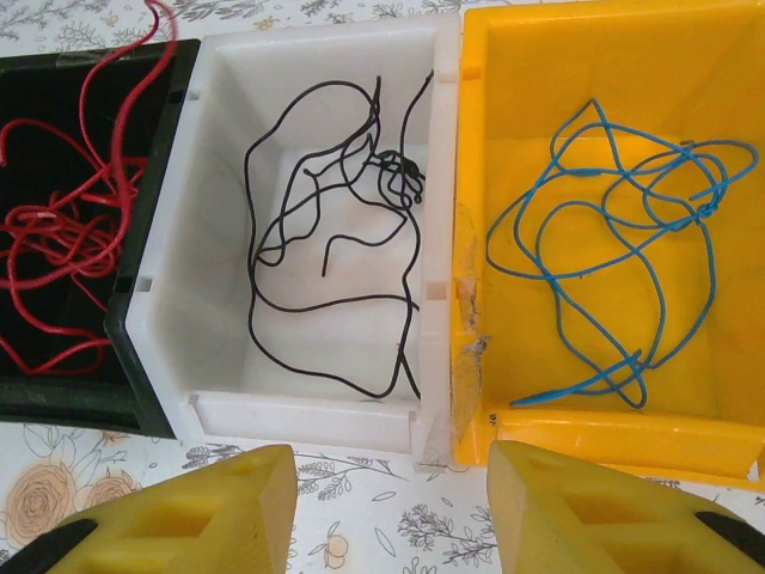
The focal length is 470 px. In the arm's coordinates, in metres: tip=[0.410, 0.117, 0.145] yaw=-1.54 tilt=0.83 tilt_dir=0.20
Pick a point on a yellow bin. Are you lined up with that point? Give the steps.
Yellow bin: pixel (598, 437)
Spot straight below the gripper: (436, 467)
Offset right in the picture ≈ 0.059 m
Offset up in the picture ≈ 0.009 m
Picture right, in the arm's axes = (cos(yaw), sin(yaw)) = (cos(-1.54), sin(-1.54)) = (0.031, -1.000)
Picture up, in the arm's axes = (-sin(yaw), cos(yaw)) = (1.000, 0.031)
Move = offset right * picture right + offset up * picture up = 0.059 * (0.031, -1.000) + 0.009 * (1.000, 0.031) = (0.011, -0.059) m
New position = tip + move = (0.410, 0.117) + (0.011, -0.059) = (0.421, 0.058) m
Distance to move = sqrt(0.011^2 + (-0.059)^2) = 0.060 m
Lined up (within 0.02 m)? 0.060 >= 0.02, so no
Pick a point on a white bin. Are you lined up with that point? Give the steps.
White bin: pixel (311, 419)
Spot straight below the gripper: (436, 467)
Offset right in the picture ≈ -0.048 m
Offset up in the picture ≈ 0.020 m
Picture right, in the arm's axes = (cos(yaw), sin(yaw)) = (cos(-1.54), sin(-1.54)) = (0.031, -1.000)
Picture up, in the arm's axes = (-sin(yaw), cos(yaw)) = (1.000, 0.031)
Move = offset right * picture right + offset up * picture up = -0.048 * (0.031, -1.000) + 0.020 * (1.000, 0.031) = (0.019, 0.049) m
New position = tip + move = (0.410, 0.117) + (0.019, 0.049) = (0.429, 0.166) m
Distance to move = sqrt(0.019^2 + 0.049^2) = 0.053 m
Lined up (within 0.02 m)? 0.053 >= 0.02, so no
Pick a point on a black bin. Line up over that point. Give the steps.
Black bin: pixel (132, 359)
Spot straight below the gripper: (436, 467)
Offset right in the picture ≈ -0.114 m
Offset up in the picture ≈ 0.042 m
Picture right, in the arm's axes = (cos(yaw), sin(yaw)) = (cos(-1.54), sin(-1.54)) = (0.031, -1.000)
Picture up, in the arm's axes = (-sin(yaw), cos(yaw)) = (1.000, 0.031)
Move = offset right * picture right + offset up * picture up = -0.114 * (0.031, -1.000) + 0.042 * (1.000, 0.031) = (0.038, 0.115) m
New position = tip + move = (0.410, 0.117) + (0.038, 0.115) = (0.448, 0.232) m
Distance to move = sqrt(0.038^2 + 0.115^2) = 0.121 m
Already lined up (within 0.02 m)? 0.121 >= 0.02, so no
